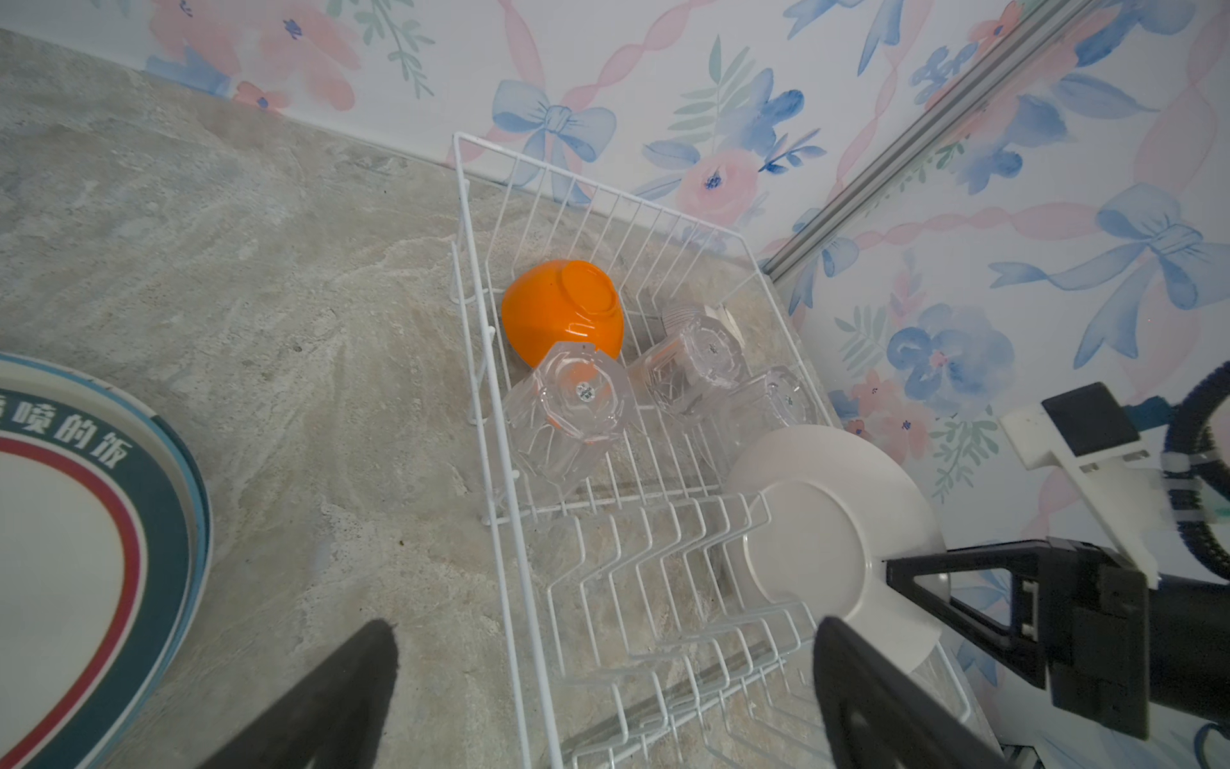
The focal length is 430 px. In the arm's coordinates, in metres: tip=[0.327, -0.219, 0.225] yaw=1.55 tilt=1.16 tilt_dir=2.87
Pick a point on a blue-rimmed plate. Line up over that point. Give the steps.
Blue-rimmed plate: pixel (104, 505)
Where the gripper would land: (410, 698)
Offset right in the image ≈ -0.153 m
Offset up in the image ≈ 0.064 m
Image right, in the arm's axes = (cos(yaw), sin(yaw)) = (cos(1.55), sin(1.55)) = (0.021, 1.000)
Image up, in the arm's axes = (-sin(yaw), cos(yaw)) = (-1.000, 0.021)
Move = offset right * image right + offset up * image up = -0.153 * (0.021, 1.000) + 0.064 * (-1.000, 0.021) = (-0.067, -0.152) m
Target = tip + move = (0.327, -0.219) + (-0.067, -0.152) = (0.260, -0.371) m
Length of the move = sqrt((-0.067)^2 + (-0.152)^2) = 0.166 m
Lined up before moving (within 0.02 m)? 0.166 >= 0.02, so no
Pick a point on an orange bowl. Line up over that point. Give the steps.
Orange bowl: pixel (561, 302)
Where the gripper would land: (410, 698)
Offset right in the image ≈ 0.040 m
Offset up in the image ≈ 0.247 m
Image right, in the arm's axes = (cos(yaw), sin(yaw)) = (cos(1.55), sin(1.55)) = (0.021, 1.000)
Image up, in the arm's axes = (-sin(yaw), cos(yaw)) = (-1.000, 0.021)
Move = offset right * image right + offset up * image up = 0.040 * (0.021, 1.000) + 0.247 * (-1.000, 0.021) = (-0.246, 0.045) m
Target = tip + move = (0.327, -0.219) + (-0.246, 0.045) = (0.081, -0.174) m
Length of the move = sqrt((-0.246)^2 + 0.045^2) = 0.250 m
Lined up before moving (within 0.02 m)? 0.250 >= 0.02, so no
